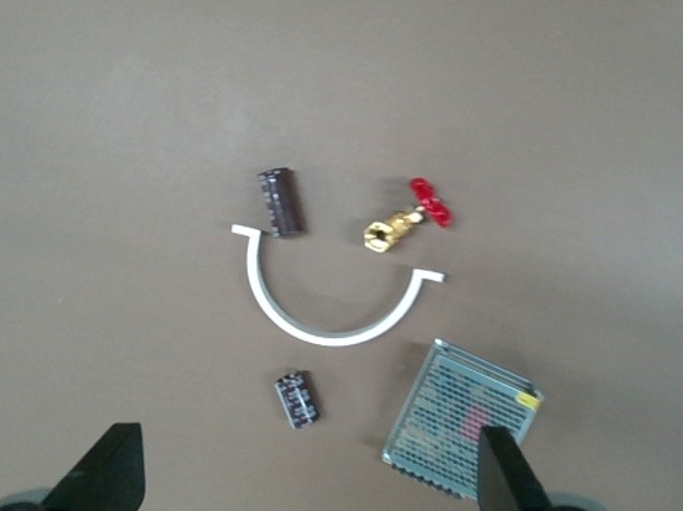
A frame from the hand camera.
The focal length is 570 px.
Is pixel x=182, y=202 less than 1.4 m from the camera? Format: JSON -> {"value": true}
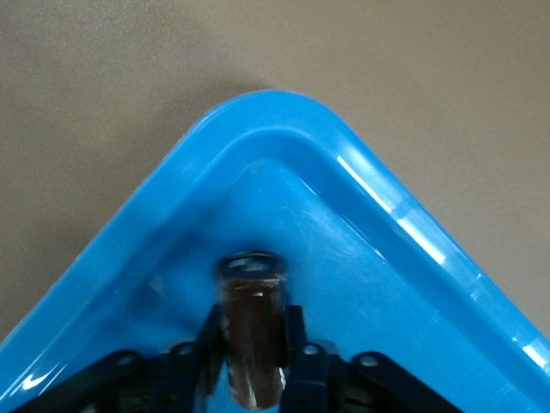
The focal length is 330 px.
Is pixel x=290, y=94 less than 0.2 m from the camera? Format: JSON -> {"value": true}
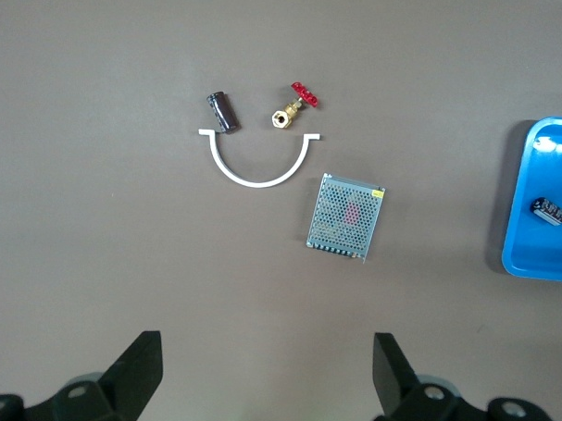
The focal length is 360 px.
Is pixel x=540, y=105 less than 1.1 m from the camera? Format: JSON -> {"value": true}
